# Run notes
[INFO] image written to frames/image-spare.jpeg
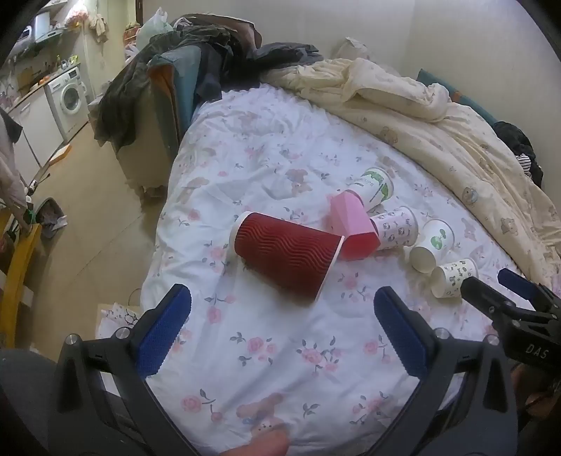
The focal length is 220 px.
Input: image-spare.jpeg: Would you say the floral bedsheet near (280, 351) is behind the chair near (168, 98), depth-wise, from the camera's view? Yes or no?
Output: no
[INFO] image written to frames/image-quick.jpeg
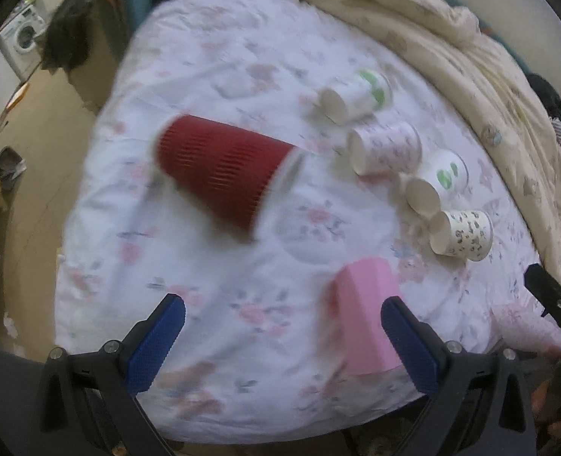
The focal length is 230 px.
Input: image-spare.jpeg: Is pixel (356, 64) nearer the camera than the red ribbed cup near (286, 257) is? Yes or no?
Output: no
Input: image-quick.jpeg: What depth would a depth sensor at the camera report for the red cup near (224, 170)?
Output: Estimated at 161 millimetres.
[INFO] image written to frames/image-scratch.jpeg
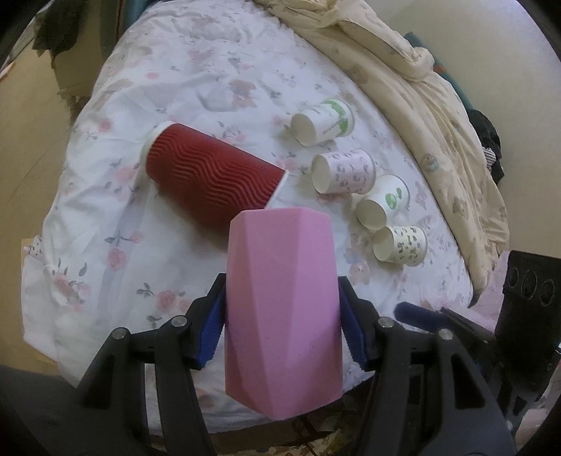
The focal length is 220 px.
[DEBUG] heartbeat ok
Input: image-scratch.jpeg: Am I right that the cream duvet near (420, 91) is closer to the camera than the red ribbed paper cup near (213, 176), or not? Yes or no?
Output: no
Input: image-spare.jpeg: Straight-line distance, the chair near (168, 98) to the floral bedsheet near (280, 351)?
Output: ~536 millimetres
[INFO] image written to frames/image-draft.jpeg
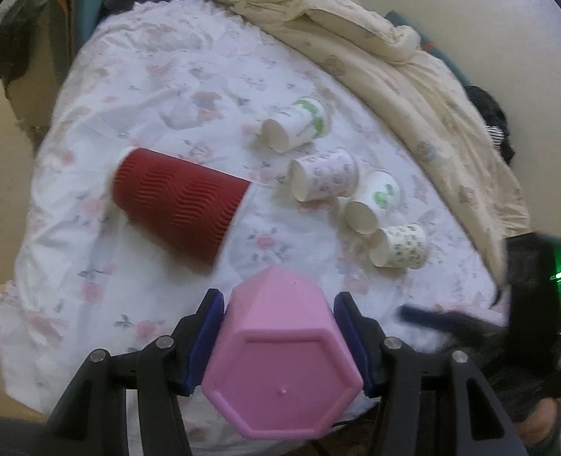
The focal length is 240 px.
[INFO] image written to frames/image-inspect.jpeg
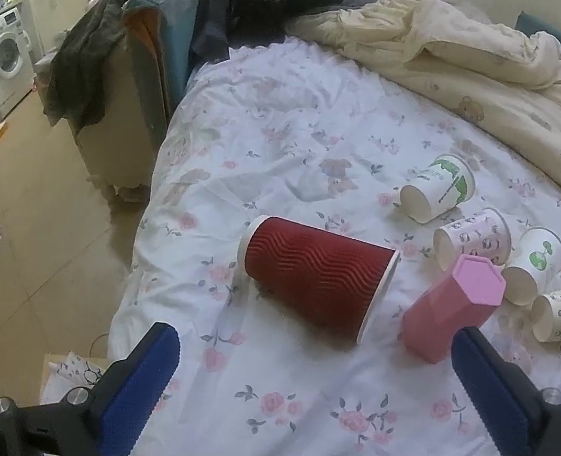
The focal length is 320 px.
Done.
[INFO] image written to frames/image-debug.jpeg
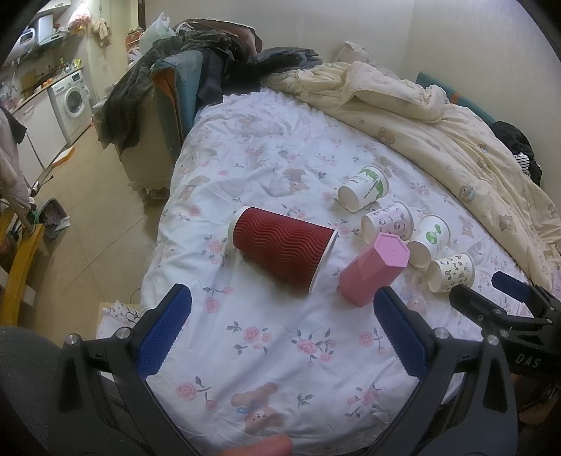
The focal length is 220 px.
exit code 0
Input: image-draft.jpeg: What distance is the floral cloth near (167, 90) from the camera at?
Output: 276 millimetres, roughly.
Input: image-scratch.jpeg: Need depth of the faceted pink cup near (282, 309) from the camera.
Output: About 77 millimetres.
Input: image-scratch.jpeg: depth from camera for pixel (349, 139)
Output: That's 377 millimetres.
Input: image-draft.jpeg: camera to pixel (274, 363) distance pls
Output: Depth: 65 millimetres.
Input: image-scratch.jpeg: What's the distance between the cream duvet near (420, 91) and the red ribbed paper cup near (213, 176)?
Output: Estimated: 812 millimetres.
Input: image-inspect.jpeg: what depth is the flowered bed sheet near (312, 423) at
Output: Depth: 217 millimetres.
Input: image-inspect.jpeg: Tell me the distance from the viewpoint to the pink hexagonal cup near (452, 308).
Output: About 215 millimetres from the camera.
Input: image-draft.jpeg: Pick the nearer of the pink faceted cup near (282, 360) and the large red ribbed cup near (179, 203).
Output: That would be the pink faceted cup.
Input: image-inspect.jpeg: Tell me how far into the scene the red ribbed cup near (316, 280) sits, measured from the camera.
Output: Depth: 246 millimetres.
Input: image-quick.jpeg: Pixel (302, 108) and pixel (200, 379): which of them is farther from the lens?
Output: The more distant is pixel (302, 108).
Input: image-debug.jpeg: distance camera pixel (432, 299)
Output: Maybe 276 millimetres.
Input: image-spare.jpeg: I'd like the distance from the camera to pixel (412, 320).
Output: Looks like 69 millimetres.
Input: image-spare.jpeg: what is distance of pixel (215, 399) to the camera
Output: I'd say 160 millimetres.
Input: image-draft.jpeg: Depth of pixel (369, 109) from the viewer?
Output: 476 millimetres.
